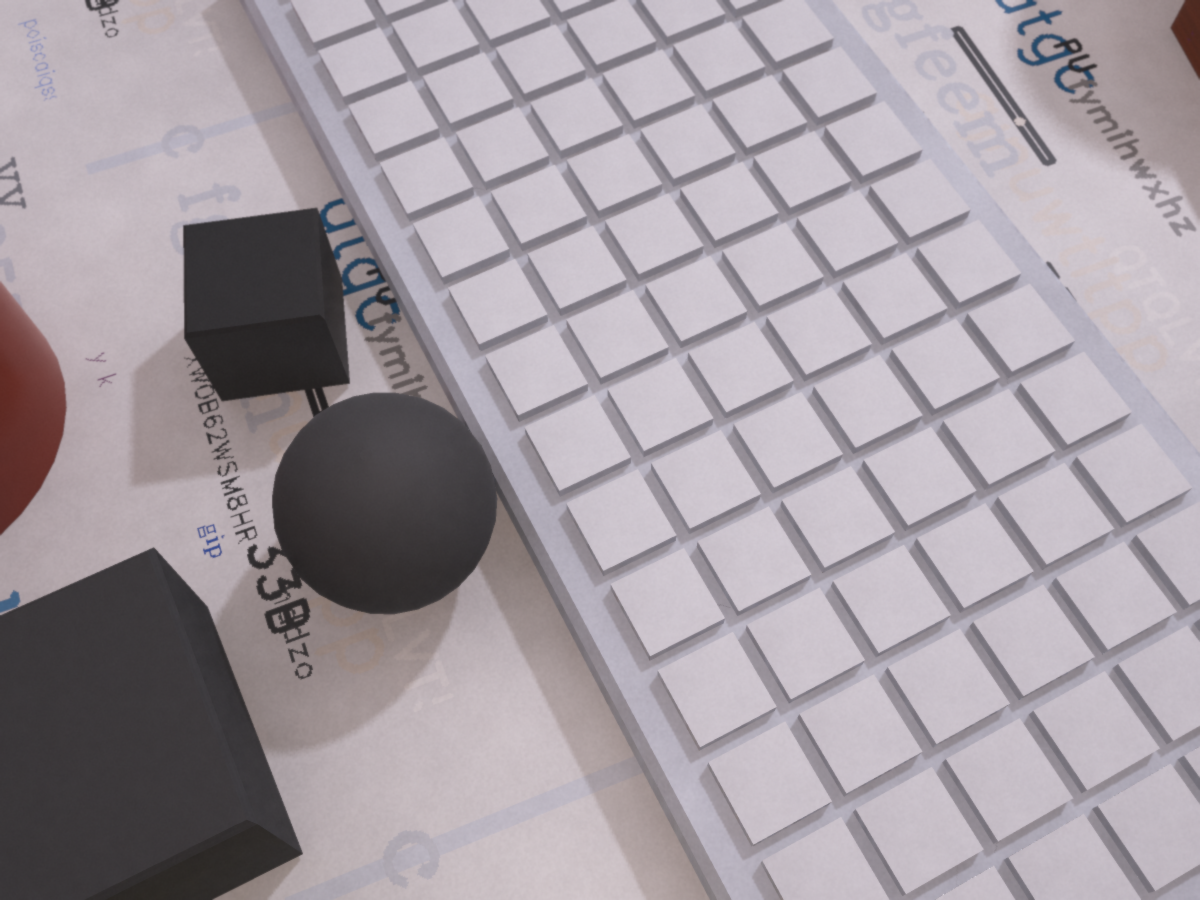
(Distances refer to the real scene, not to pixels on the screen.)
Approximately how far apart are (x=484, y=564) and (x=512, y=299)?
0.186ft

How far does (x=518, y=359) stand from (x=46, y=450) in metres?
0.10

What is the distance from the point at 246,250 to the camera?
0.850 ft

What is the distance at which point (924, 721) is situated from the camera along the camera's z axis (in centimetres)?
22.6

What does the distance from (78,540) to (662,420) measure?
12.5 centimetres

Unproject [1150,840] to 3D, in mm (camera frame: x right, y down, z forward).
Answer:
(96, 68, 216)

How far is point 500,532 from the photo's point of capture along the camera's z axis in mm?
261

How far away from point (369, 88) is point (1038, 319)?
0.16m

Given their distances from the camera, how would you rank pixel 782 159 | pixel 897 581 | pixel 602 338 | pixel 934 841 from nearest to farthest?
pixel 934 841, pixel 897 581, pixel 602 338, pixel 782 159

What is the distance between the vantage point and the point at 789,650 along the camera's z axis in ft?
0.76

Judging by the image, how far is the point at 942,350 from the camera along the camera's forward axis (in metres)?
0.26

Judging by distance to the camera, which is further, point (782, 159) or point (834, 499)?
point (782, 159)

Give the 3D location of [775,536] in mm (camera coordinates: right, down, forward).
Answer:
(34, 17, 242)

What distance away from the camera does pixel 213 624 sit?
0.25 metres

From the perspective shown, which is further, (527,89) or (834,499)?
(527,89)

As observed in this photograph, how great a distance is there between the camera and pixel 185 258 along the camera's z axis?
25.9cm

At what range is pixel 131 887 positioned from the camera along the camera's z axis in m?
0.20
